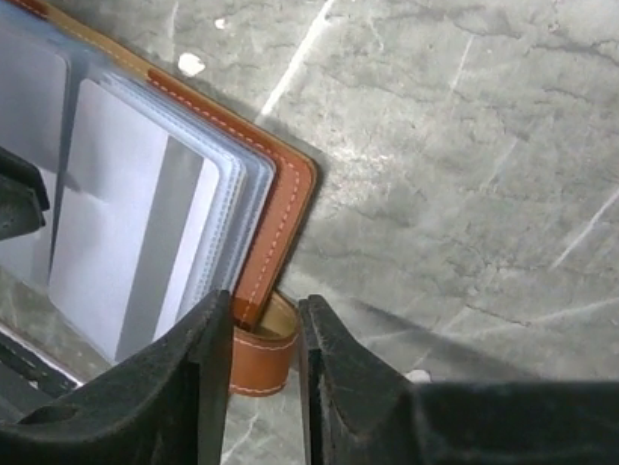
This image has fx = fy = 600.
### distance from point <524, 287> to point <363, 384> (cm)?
It comes to 6.6 cm.

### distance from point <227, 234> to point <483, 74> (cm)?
It comes to 7.5 cm.

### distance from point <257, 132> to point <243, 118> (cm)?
It comes to 0.6 cm.

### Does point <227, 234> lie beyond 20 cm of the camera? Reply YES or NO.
NO

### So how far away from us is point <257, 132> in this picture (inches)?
Maybe 6.1 in.

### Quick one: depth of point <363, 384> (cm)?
Approximately 8.7 cm.

